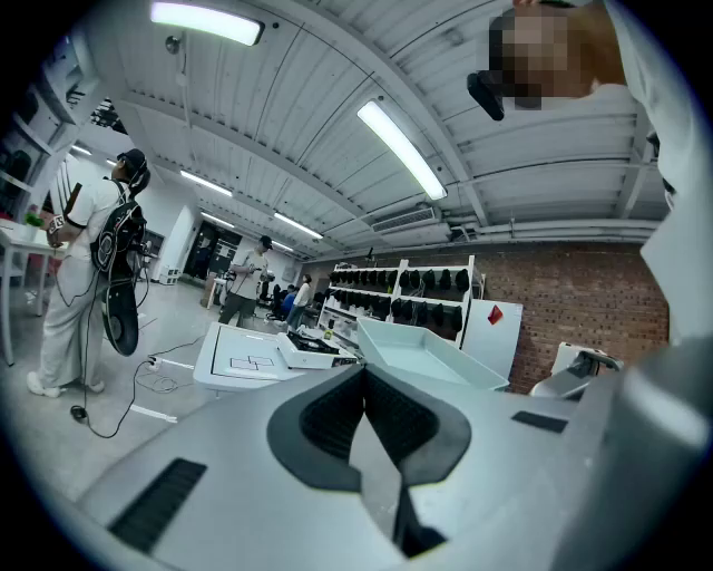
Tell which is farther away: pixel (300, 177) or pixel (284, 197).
Pixel (284, 197)
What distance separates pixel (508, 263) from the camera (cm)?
About 186 cm
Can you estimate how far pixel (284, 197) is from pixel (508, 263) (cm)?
About 417 cm
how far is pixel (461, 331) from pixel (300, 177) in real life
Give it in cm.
About 296 cm
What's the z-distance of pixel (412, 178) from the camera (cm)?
About 198 cm
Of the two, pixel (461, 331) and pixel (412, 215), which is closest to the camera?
Pixel (461, 331)
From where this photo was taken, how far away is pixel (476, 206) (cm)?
About 176 cm
